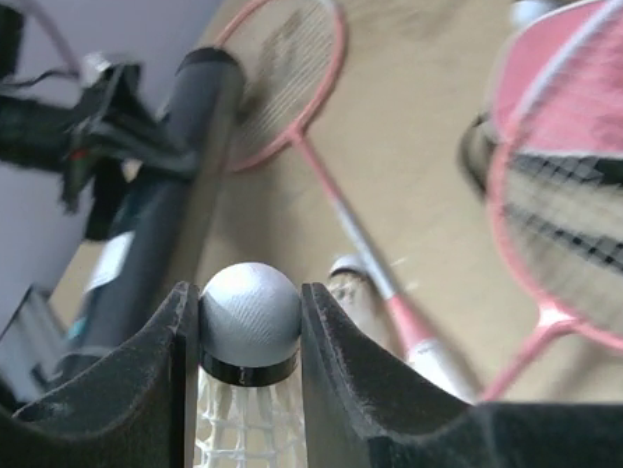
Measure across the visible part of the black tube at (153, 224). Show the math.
Physical size ≈ 6.2 cm
Opposite edges: (119, 211), (202, 244)
Size in the image = sqrt((202 - 119)^2 + (244 - 211)^2) = 89 px
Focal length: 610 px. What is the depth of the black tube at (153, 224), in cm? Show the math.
Distance = focal length * physical size / size in the image = 610 * 6.2 / 89 = 42.5 cm
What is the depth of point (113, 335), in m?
0.345
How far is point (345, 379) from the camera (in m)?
0.086
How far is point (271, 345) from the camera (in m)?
0.131
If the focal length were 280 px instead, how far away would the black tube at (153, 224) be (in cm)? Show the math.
Distance = focal length * physical size / size in the image = 280 * 6.2 / 89 = 19.5 cm
